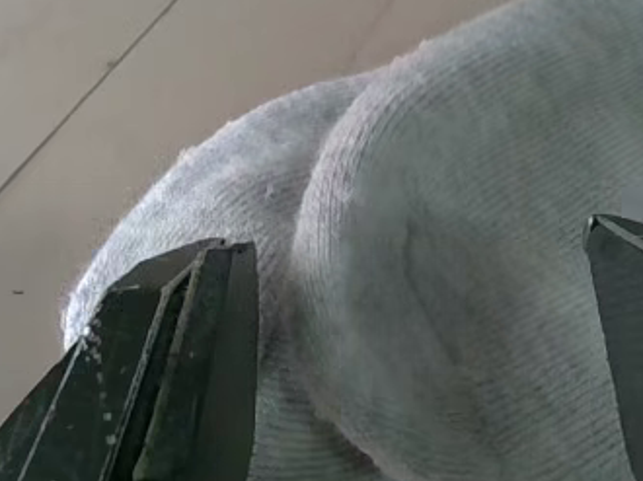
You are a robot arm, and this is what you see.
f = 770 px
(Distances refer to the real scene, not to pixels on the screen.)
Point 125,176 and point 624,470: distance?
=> It's about 0.096 meters.
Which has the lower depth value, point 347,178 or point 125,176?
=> Point 347,178 is in front.
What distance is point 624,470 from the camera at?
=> 0.101 meters or so.
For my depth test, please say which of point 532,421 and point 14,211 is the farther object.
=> Point 14,211 lies farther out.
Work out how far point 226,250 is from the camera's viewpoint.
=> Around 0.087 meters.
